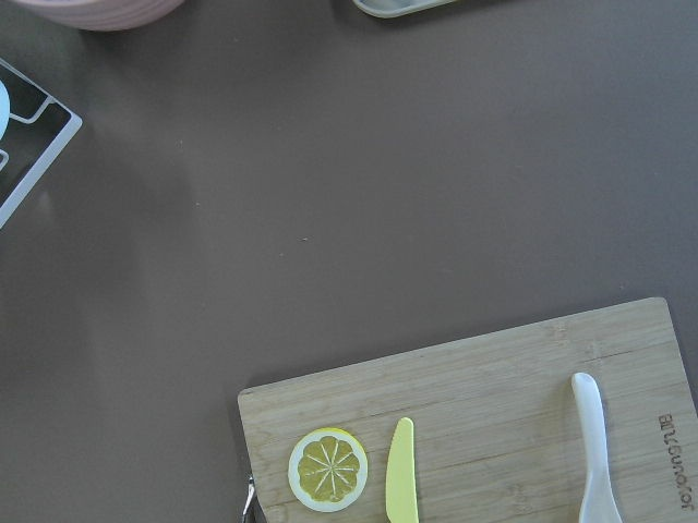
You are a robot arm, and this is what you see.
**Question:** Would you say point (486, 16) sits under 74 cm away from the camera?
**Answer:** yes

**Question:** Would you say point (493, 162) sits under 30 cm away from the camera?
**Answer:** no

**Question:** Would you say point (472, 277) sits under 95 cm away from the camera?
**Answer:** yes

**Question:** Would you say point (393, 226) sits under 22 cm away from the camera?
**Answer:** no

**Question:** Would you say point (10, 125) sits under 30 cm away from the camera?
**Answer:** no

